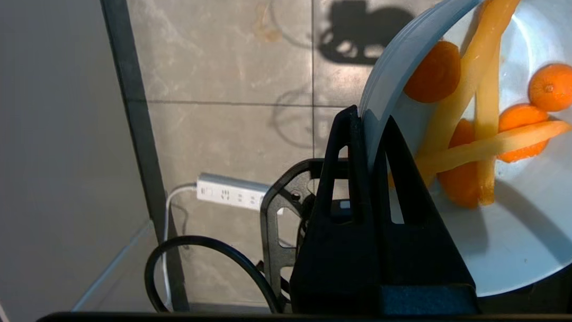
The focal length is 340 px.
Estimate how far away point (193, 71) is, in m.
0.730
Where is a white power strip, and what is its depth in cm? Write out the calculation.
Location: (233, 191)
Endpoints: (229, 205), (234, 178)
Apparent span = √((234 − 229)² + (205 − 178)²) = 27 px
Physical span ≈ 6.5 cm
Distance from the camera = focal length × physical span / apparent span = 340 × 6.5 / 27 = 81.9 cm
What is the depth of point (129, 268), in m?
0.689
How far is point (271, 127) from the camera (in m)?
0.771
